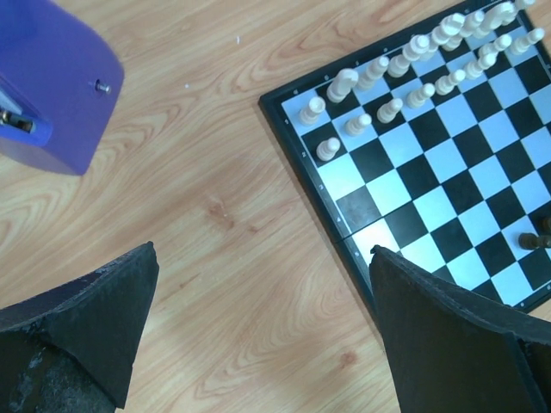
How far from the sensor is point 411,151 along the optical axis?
336 mm

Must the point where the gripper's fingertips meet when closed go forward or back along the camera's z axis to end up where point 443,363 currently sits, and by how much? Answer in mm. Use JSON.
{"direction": "back", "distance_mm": 59}

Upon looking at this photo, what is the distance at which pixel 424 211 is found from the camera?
0.33 meters

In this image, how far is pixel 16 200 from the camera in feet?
0.98

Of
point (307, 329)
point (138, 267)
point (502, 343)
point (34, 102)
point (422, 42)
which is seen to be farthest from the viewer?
point (307, 329)

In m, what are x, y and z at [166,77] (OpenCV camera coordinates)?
(-0.096, -0.114, 0.327)

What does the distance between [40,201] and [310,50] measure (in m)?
0.27

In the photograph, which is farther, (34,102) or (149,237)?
(149,237)

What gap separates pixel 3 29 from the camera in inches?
7.30

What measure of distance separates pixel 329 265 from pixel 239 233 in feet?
0.28

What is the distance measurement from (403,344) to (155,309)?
0.24 metres

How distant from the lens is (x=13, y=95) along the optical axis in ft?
0.69

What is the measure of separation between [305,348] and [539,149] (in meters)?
0.29

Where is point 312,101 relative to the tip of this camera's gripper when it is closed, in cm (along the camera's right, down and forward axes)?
(3.4, -10.2, 14.6)

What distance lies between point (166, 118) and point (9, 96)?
0.12m

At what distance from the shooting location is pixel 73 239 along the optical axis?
0.30 metres

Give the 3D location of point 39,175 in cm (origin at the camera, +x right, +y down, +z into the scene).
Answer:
(-19.6, -2.6, 30.2)

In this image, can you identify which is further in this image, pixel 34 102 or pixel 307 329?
pixel 307 329

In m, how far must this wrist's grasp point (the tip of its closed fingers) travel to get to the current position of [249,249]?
0.18

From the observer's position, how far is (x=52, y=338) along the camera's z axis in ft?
0.24

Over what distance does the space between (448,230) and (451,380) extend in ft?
0.90

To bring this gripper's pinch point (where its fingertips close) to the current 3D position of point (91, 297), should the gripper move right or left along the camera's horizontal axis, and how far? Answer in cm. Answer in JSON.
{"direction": "left", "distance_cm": 4.1}

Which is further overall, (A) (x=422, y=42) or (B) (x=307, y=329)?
(B) (x=307, y=329)

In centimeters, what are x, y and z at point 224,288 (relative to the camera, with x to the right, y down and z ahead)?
(-4.4, 7.0, 31.7)

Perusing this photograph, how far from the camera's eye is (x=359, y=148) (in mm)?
329

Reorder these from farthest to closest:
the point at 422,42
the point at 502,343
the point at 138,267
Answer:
the point at 422,42
the point at 138,267
the point at 502,343

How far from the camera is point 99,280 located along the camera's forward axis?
0.332 ft
